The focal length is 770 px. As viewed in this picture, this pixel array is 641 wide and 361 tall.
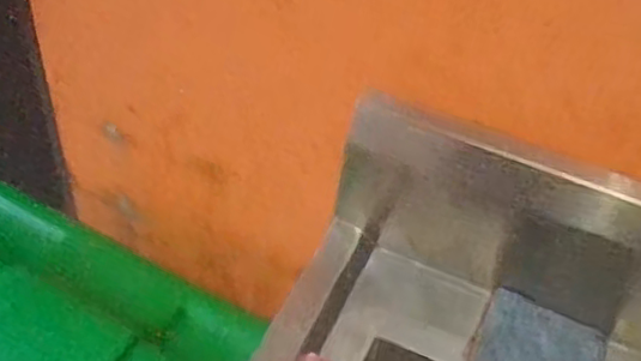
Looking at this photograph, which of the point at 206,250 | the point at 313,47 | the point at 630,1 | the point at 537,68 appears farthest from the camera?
the point at 206,250

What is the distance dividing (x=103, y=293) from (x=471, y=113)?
0.407 meters

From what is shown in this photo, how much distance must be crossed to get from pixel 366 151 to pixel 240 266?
0.981 ft

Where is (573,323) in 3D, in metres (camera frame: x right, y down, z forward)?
(0.209, 0.118, 0.643)

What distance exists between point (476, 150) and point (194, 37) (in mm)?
272

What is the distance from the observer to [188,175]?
82.9 cm

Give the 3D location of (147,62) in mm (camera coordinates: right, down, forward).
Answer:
(-170, -115, 750)

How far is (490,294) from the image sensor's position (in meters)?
0.657

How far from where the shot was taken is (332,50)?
0.627m

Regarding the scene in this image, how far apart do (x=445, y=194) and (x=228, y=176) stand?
10.16 inches

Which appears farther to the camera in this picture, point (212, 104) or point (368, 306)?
point (212, 104)

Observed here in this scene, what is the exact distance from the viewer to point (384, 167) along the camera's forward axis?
2.111ft

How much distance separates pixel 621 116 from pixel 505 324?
0.635ft

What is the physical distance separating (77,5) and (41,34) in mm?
67

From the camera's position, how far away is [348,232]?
2.262 ft

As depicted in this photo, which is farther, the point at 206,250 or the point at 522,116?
the point at 206,250

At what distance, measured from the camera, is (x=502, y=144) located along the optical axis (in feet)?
2.023

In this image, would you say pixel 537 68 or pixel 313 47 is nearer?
pixel 537 68

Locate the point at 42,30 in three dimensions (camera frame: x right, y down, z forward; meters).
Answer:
(-0.279, -0.151, 0.763)

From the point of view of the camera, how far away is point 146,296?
2.528ft

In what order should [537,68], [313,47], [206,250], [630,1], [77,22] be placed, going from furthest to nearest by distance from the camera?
[206,250]
[77,22]
[313,47]
[537,68]
[630,1]

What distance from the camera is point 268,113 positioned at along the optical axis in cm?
72.2

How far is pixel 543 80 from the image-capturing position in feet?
1.865
